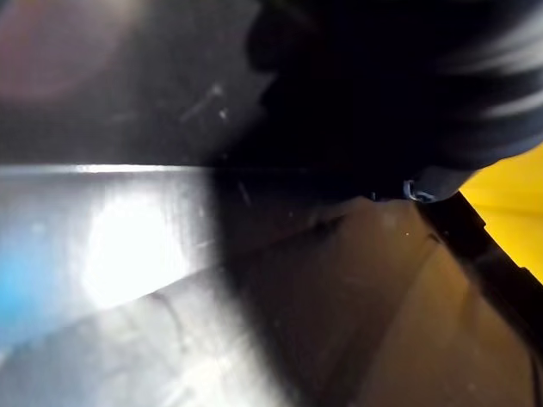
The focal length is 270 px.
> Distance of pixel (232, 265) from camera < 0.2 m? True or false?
true
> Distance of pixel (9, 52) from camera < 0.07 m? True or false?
true
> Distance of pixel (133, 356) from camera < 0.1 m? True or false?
true
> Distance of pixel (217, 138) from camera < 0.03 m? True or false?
false
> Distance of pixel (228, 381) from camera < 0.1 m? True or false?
true
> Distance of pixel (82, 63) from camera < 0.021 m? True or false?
false
